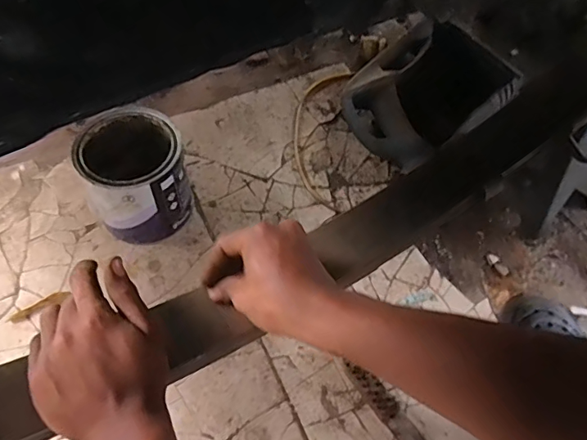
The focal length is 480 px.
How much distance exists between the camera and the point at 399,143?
83.1 centimetres

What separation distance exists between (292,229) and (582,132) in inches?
20.53

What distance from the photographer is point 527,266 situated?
780 millimetres

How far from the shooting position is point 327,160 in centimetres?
86.2

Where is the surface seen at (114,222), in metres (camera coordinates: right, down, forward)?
(-0.265, 0.004, 0.710)

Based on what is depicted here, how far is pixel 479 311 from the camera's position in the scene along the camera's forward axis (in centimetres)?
73.9

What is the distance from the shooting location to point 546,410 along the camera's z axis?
292mm

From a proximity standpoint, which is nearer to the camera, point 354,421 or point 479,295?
point 354,421

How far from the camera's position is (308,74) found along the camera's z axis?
3.144 ft

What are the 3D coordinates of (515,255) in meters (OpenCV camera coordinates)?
(0.364, 0.058, 0.788)

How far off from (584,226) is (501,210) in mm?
136

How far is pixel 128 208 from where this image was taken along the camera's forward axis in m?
0.669

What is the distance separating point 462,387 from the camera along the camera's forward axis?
318 mm

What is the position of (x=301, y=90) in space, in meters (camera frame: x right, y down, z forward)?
(0.016, -0.252, 0.933)

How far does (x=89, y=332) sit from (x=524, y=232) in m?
0.714

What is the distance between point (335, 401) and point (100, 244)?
1.391ft

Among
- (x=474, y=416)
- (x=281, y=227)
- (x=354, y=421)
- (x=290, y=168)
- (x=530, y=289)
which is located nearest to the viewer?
(x=474, y=416)

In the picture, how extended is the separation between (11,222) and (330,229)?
54.3 cm

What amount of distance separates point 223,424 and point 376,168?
495 millimetres

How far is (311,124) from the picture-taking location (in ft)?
2.926

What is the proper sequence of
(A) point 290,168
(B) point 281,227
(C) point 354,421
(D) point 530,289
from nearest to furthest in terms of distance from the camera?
(B) point 281,227 → (C) point 354,421 → (D) point 530,289 → (A) point 290,168

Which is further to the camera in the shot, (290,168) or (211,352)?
(290,168)

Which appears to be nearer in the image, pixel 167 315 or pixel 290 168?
pixel 167 315
